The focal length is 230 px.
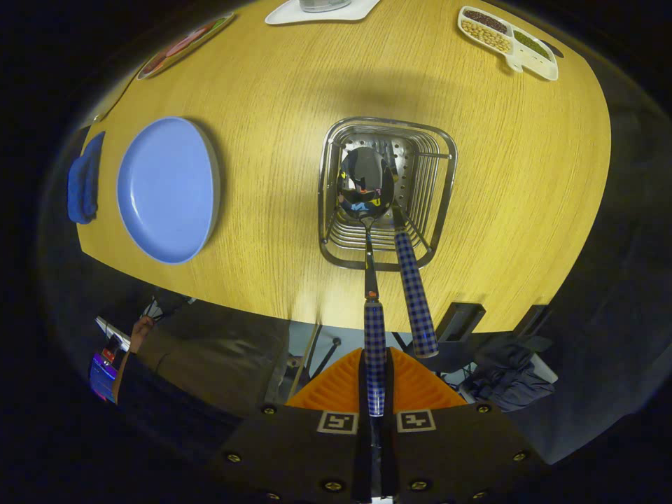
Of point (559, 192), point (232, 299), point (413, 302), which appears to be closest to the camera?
point (413, 302)

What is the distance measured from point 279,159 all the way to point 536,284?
41.3 cm

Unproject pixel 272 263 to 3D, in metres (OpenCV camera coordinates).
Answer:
(-0.080, 0.016, 0.279)

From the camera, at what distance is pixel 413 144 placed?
0.191m

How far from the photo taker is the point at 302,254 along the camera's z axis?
0.269 meters

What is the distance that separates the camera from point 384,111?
18.2cm

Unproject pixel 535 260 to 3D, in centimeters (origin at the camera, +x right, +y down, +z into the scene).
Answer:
(28.3, 1.1, 23.9)

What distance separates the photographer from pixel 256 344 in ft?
1.345

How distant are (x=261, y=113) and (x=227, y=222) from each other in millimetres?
149

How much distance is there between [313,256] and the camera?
27.0 centimetres

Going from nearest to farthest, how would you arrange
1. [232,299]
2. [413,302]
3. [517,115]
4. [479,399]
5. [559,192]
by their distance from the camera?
[413,302] < [517,115] < [559,192] < [232,299] < [479,399]

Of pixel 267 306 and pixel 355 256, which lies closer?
pixel 355 256

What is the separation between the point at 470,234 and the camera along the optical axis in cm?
23.4

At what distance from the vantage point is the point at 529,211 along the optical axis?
0.207 metres

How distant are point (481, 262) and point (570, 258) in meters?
0.195

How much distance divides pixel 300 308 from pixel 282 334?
236 mm

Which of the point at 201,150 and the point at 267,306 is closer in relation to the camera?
the point at 201,150

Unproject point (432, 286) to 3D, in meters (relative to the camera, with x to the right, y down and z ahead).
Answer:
(0.124, 0.052, 0.276)

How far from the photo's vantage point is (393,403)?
7.1cm

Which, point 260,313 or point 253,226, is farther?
point 260,313

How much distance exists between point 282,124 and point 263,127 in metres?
0.022

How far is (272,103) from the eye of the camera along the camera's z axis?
186mm

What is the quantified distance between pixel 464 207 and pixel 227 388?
1.467 ft
